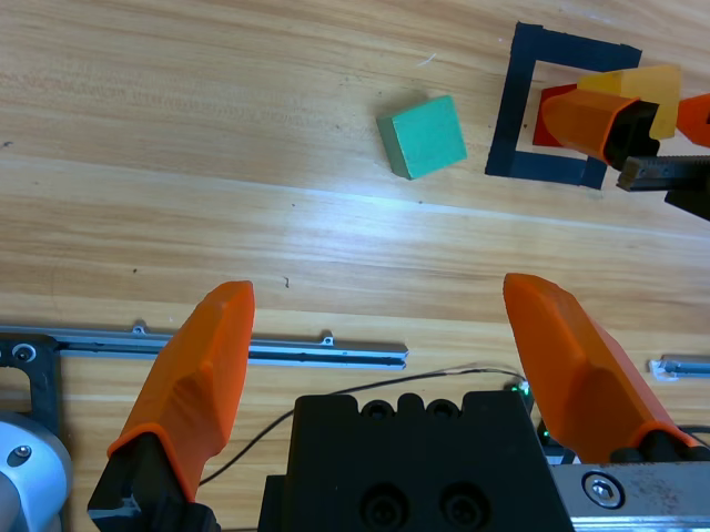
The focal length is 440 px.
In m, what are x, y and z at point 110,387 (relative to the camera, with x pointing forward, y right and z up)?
(0.320, -0.180, -0.087)

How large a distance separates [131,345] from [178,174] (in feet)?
0.41

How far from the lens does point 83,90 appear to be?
0.858ft

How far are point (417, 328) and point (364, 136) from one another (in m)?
0.15

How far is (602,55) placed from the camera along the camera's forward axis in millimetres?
312

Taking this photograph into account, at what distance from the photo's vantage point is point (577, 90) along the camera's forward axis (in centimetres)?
27.6

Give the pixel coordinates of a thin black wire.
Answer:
[397,380]

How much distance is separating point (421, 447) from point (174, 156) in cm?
27.0

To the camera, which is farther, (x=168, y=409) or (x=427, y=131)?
(x=427, y=131)

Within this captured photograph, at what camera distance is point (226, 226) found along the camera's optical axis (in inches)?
11.87

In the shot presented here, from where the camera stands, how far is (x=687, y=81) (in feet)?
1.08

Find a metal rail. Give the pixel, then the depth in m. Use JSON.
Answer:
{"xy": [277, 353], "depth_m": 0.322}

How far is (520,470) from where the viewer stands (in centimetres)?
6.3

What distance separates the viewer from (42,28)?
0.25 meters

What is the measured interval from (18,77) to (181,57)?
0.307ft

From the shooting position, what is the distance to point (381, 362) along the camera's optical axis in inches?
13.43

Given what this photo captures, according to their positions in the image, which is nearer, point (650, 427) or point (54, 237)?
point (650, 427)

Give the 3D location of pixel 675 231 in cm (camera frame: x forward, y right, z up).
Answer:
(36.9, 27.5, 3.3)

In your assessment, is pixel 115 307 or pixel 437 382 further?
pixel 437 382
